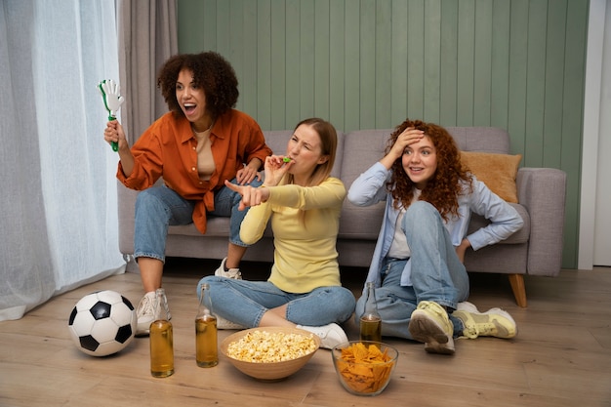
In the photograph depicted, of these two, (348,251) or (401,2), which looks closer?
(348,251)

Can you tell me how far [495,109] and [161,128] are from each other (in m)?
2.03

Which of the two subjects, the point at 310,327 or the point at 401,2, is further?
the point at 401,2

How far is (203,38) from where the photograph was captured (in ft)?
11.7

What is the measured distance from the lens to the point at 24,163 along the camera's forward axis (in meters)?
2.25

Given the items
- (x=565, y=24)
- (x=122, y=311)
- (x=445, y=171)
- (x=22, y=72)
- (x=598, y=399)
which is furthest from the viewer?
(x=565, y=24)

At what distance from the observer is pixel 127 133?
2.89 metres

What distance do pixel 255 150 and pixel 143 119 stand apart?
3.34 ft

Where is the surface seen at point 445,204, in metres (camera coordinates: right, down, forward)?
(0.51, 0.00, 1.87)

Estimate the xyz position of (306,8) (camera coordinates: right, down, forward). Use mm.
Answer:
(10, -1278, 3371)

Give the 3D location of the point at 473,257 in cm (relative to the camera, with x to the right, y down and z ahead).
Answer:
(73, 23, 224)

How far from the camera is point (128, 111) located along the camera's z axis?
2928mm

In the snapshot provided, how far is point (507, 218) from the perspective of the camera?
2.04 meters

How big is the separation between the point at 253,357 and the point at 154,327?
290 millimetres

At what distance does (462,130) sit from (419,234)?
147cm

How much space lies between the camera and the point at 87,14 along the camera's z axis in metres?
2.71

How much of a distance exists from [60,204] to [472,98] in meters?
2.42

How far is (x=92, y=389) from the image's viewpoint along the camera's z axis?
1.38m

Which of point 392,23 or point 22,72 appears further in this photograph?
point 392,23

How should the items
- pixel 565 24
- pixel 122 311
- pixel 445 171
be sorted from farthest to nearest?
pixel 565 24 > pixel 445 171 > pixel 122 311

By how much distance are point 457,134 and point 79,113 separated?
2.02 metres

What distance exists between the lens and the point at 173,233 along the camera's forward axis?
2580 millimetres

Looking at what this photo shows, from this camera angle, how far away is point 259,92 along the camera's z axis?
350 cm
